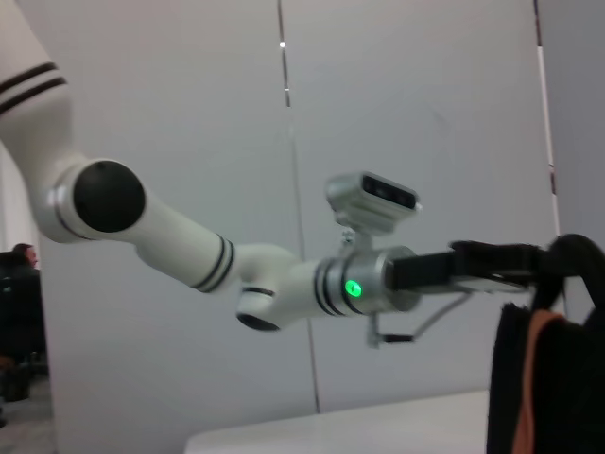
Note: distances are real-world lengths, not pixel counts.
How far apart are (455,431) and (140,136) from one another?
0.587m

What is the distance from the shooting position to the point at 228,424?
84.7cm

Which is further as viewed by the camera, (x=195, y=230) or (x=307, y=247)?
(x=307, y=247)

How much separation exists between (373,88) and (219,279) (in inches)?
17.73

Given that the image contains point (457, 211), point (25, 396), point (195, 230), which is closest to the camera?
point (195, 230)

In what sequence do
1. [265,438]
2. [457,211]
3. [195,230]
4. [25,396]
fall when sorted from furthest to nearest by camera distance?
[25,396] > [457,211] > [265,438] > [195,230]

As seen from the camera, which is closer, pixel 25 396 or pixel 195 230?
pixel 195 230

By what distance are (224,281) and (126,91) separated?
16.20 inches

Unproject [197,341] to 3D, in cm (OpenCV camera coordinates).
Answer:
(-16.4, 16.6, 84.1)

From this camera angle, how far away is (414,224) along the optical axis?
0.869 meters

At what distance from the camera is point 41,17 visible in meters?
0.816

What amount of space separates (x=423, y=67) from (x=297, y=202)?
0.283 metres

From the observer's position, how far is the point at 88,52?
82.2cm

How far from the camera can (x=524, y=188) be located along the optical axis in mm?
886

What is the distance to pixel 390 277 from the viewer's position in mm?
451

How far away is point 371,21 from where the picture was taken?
866 millimetres

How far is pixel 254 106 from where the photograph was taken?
0.844 metres

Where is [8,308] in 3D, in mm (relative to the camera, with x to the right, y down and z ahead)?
(-1563, 414, 3003)

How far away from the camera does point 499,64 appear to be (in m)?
0.886

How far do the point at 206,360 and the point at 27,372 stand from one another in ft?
8.954

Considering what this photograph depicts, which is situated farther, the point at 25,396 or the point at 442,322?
the point at 25,396

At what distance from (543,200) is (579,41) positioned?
0.766ft

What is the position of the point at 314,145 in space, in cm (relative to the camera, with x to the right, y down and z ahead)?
(0.8, -12.5, 85.3)
